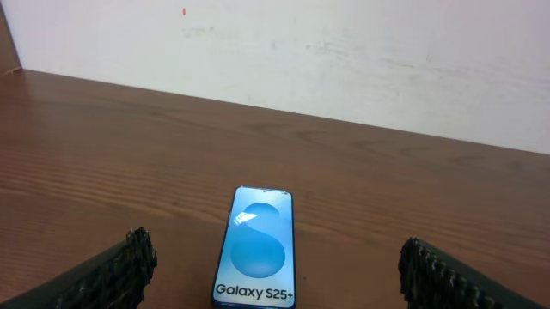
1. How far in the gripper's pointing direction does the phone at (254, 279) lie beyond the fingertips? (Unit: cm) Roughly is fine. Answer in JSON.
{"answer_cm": 11}
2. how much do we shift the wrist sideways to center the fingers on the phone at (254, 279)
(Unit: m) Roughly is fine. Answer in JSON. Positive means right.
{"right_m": -0.02}
